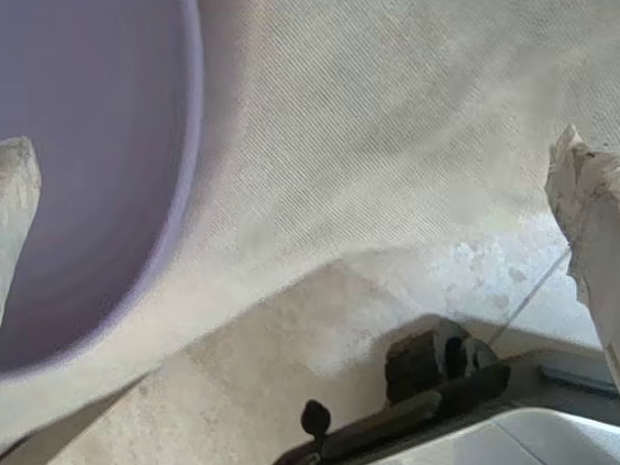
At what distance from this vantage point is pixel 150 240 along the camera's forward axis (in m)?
0.186

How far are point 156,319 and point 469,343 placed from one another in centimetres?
46.4

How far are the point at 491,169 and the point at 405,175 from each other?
0.066 ft

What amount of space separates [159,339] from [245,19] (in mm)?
93

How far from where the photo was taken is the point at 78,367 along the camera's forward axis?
0.688 ft

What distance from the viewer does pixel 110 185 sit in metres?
0.187

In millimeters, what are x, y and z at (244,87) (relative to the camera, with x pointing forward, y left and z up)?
(165, 16, 34)

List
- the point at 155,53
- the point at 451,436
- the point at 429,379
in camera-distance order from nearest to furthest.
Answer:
the point at 155,53 → the point at 451,436 → the point at 429,379

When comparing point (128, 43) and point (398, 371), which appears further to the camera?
point (398, 371)

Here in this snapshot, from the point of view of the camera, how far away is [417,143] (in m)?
0.167

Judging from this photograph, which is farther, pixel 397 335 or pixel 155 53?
pixel 397 335

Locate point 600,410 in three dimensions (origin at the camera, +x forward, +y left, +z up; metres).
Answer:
(0.409, -0.158, -0.097)

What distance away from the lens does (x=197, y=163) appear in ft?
0.578

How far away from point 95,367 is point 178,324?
3.6 centimetres

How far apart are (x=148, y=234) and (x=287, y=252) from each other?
3.7 cm

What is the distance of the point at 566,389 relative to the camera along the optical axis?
1.376 ft

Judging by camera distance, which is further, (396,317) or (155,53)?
(396,317)

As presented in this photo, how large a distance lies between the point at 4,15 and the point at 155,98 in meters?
0.051

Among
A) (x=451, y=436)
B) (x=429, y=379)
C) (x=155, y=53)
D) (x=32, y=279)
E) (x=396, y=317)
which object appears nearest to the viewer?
(x=155, y=53)

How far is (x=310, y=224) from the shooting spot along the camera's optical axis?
0.176m

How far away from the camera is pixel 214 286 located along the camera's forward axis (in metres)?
0.187

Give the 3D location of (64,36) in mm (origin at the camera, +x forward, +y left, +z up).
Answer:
(178, 64, 51)

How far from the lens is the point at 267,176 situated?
0.172m
